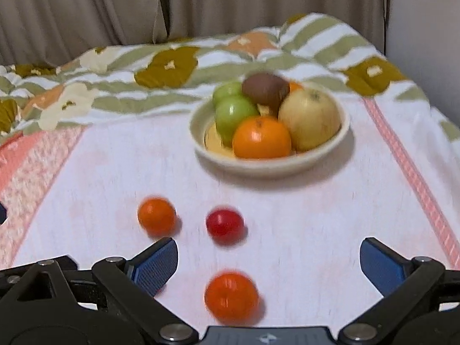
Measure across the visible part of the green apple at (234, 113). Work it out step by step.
Physical span ~ 5.3 cm
Opposite edges: (217, 132), (248, 99)
Span in pixels = sqrt((248 - 217)**2 + (132 - 99)**2) = 45 px
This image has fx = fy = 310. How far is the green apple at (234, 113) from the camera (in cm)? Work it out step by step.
Depth = focal length * physical span / span in pixels = 310 * 5.3 / 45 = 36.5 cm
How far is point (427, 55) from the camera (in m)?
1.036
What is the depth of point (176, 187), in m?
0.337
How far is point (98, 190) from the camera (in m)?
0.340
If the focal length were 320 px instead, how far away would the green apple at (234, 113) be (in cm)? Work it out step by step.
Depth = focal length * physical span / span in pixels = 320 * 5.3 / 45 = 37.7 cm
